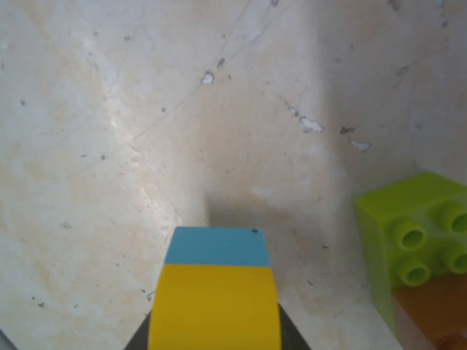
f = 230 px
**Question:** How far is the yellow brick located at (214, 319) located from the long lime-green brick located at (406, 200)? Answer in centimeters. Just the number.
**Answer:** 8.0

**Question:** Distance of the blue brick located at (217, 248) from the lens? Answer in centimeters. Just the number.
**Answer:** 7.9

**Question:** how far is it the blue brick located at (217, 248) to the brown brick located at (464, 301)
Answer in centimeters. Just the number.
**Answer:** 8.9

**Question:** how big is the blue brick located at (217, 248) lengthwise
Answer in centimeters. Just the number.
**Answer:** 3.4

